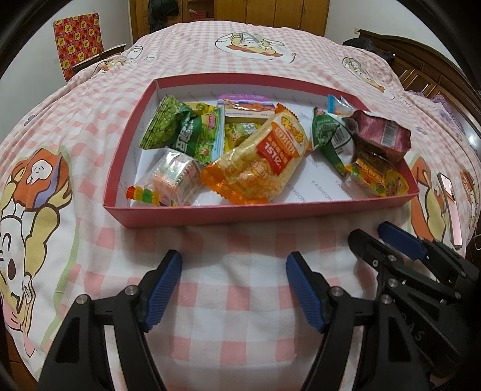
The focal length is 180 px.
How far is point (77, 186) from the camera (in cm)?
11.6
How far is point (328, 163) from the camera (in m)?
0.158
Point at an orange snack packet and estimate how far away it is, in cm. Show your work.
Pixel: (252, 173)
Endpoints: (242, 142), (283, 188)
Size in the image = √((283 - 242)² + (188 - 142)²) = 62 px
Actual size ≈ 4.2 cm
Distance = focal length × actual size / size in the image = 180 × 4.2 / 62 = 12.2 cm
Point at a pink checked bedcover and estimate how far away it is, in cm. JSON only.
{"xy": [233, 329], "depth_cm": 9.4}
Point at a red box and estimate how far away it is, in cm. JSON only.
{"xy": [299, 96], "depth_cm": 20.5}
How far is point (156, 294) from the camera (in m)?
0.074
